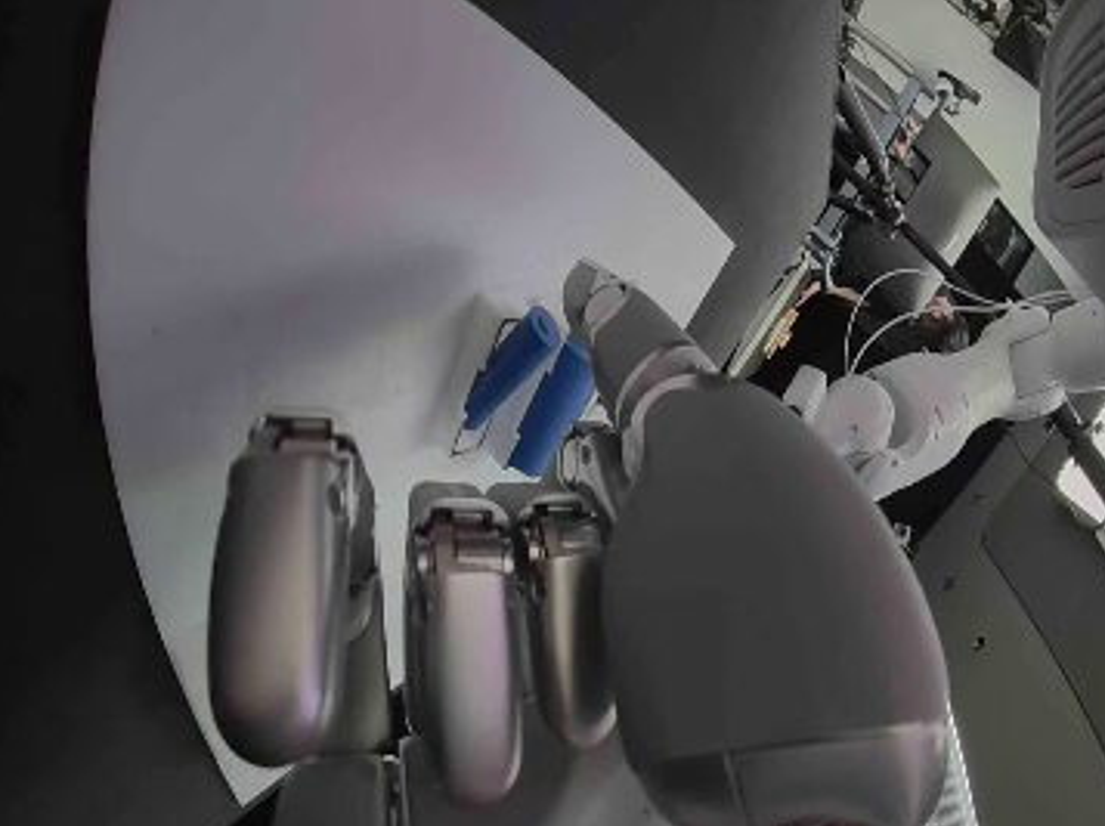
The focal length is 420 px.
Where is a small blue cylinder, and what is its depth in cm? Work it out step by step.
Position in the image: (527, 348)
Opposite edges: (466, 412), (552, 318)
Size in the image = √((552 - 466)² + (412 - 318)²) = 127 px
Physical size ≈ 4.5 cm
Depth = focal length · physical size / size in the image = 420 · 4.5 / 127 = 14.9 cm
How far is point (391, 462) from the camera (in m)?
0.151
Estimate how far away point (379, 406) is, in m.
0.129
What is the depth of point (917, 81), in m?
0.964
